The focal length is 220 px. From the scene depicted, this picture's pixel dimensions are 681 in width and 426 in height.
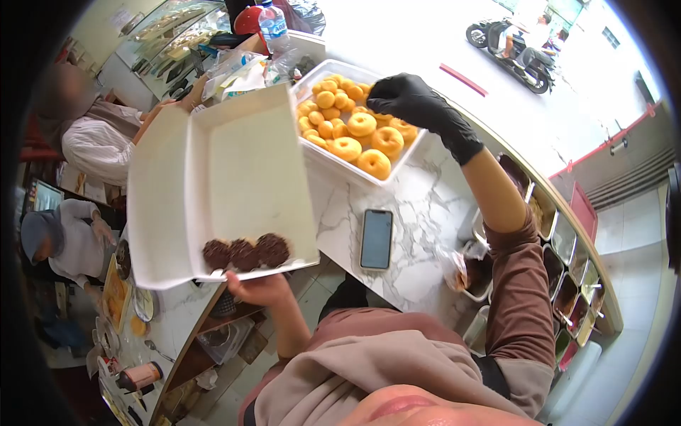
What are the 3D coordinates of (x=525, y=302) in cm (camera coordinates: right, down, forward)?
(21.1, 10.0, 18.3)

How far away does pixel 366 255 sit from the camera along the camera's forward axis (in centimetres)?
53.0

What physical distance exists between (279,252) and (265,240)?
2.7 cm

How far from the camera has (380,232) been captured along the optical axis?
53.5 cm

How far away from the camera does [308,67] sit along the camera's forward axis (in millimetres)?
635

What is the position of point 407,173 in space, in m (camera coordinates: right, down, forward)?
(0.161, -0.124, 0.574)

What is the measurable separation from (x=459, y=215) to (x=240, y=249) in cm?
53.8

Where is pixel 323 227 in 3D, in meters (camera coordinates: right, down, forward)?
(-0.064, 0.022, 0.559)

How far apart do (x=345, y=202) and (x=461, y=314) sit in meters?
0.449

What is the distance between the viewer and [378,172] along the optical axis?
445 mm

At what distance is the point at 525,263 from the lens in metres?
0.211

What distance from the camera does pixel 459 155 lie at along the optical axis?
0.720ft

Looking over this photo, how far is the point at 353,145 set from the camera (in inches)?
18.60

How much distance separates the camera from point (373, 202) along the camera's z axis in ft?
1.848

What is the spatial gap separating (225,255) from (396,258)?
15.53 inches

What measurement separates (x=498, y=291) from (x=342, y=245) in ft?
1.255

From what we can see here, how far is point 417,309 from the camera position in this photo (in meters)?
0.507
